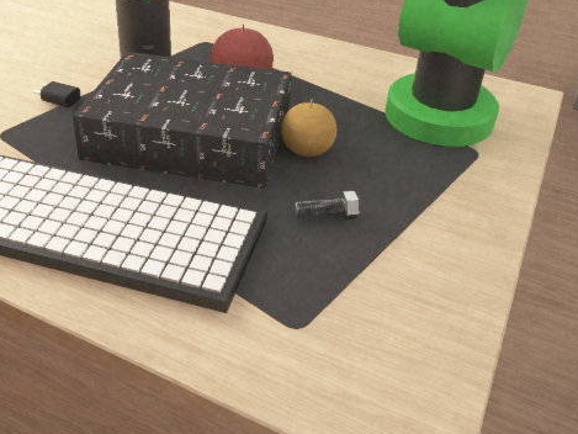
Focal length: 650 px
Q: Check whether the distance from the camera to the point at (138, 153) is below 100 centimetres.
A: Yep
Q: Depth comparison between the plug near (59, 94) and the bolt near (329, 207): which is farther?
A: The plug
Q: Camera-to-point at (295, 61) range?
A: About 94.5 centimetres
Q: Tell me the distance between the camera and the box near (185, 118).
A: About 69.0 centimetres
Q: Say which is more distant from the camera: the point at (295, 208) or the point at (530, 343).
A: The point at (530, 343)
